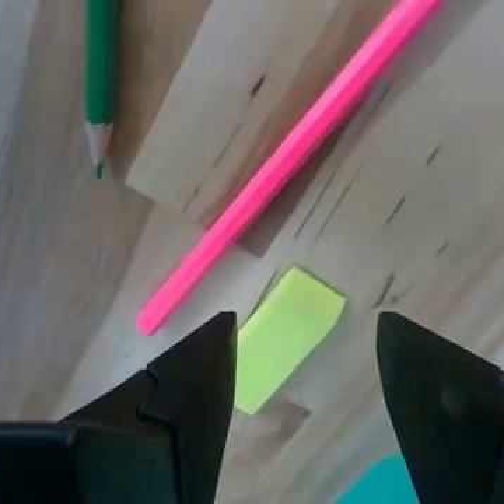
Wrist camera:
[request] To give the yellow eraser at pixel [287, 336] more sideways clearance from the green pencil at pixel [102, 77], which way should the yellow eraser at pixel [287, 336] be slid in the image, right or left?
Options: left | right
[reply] right
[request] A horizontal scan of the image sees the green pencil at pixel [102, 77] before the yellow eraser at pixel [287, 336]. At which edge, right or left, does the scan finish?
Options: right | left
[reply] right
